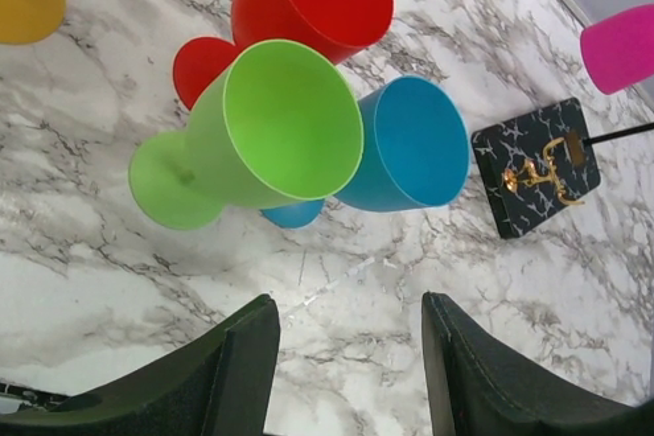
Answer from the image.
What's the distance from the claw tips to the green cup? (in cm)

20.3 centimetres.

